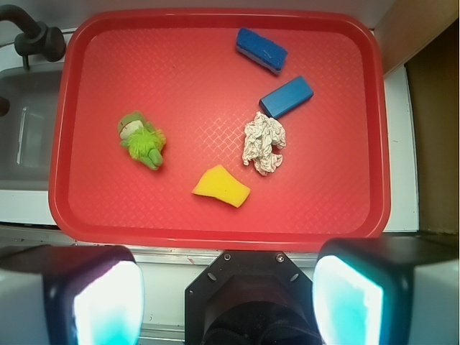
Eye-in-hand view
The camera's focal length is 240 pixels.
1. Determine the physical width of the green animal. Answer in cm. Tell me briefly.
4.2 cm wide.
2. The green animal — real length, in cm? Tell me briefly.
Roughly 6.5 cm.
